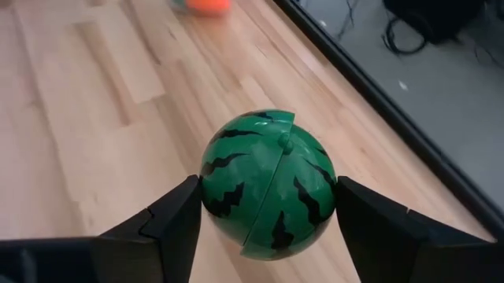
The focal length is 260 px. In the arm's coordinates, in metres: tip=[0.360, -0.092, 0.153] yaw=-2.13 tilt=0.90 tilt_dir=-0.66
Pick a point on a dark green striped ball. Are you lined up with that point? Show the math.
Dark green striped ball: at (268, 182)
Going straight down, the gripper lands at: (274, 187)
Gap right in the image ≈ -0.006 m
Gap up in the image ≈ -0.006 m
Image right, in the arm's axes = (cos(yaw), sin(yaw)) = (cos(-2.13), sin(-2.13)) = (-0.531, -0.848)
Image up, in the arm's axes = (-sin(yaw), cos(yaw)) = (0.848, -0.531)
Move = gap right × image right + gap up × image up = -0.006 × (-0.531, -0.848) + (-0.006) × (0.848, -0.531) = (-0.002, 0.008) m
Target = tip + move = (0.360, -0.092) + (-0.002, 0.008) = (0.358, -0.084) m
Length of the move = √((-0.002)² + 0.008²) = 0.008 m
Lined up (within 0.02 m)? 0.008 < 0.02, so yes
